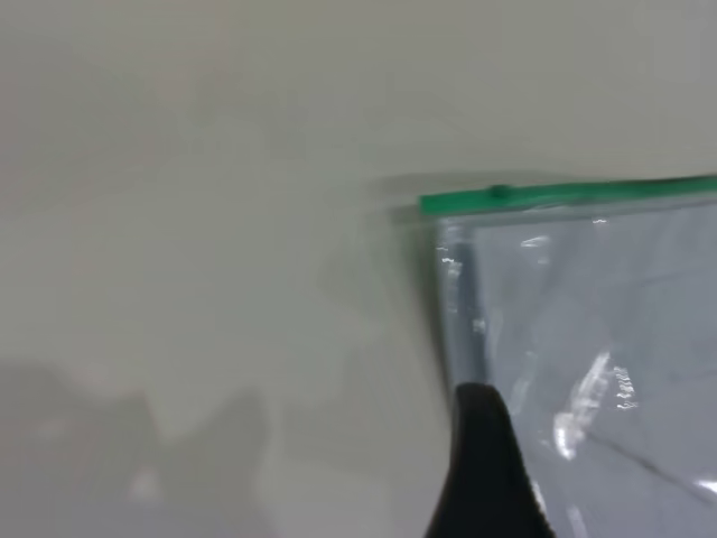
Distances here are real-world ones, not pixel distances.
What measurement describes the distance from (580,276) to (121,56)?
241mm

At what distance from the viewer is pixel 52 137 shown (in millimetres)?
273

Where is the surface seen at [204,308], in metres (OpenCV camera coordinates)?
(-0.068, 0.013, 0.288)

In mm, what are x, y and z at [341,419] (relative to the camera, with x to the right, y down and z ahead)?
(-11, 64, 306)

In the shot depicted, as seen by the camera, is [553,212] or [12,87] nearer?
[12,87]

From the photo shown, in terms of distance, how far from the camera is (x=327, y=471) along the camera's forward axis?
298 millimetres

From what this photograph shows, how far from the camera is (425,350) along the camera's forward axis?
0.334 metres

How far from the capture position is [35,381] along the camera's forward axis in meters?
0.253

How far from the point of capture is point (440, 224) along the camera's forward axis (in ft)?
1.149

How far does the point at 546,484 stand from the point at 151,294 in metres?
0.203

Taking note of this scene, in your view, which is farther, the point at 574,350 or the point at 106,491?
the point at 574,350

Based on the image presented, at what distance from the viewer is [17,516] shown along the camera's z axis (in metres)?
0.241

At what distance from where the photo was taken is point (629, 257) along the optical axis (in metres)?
0.365

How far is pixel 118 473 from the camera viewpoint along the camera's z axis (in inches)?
10.19

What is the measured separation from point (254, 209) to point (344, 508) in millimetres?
137

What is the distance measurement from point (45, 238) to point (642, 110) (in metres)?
0.341

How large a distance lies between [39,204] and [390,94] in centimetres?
17.6

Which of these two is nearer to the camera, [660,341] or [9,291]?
[9,291]

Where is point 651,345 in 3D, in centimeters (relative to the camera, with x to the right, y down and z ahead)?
(14.7, 3.5, 35.7)

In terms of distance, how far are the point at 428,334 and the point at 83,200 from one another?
0.547 ft

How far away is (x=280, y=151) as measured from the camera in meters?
0.320
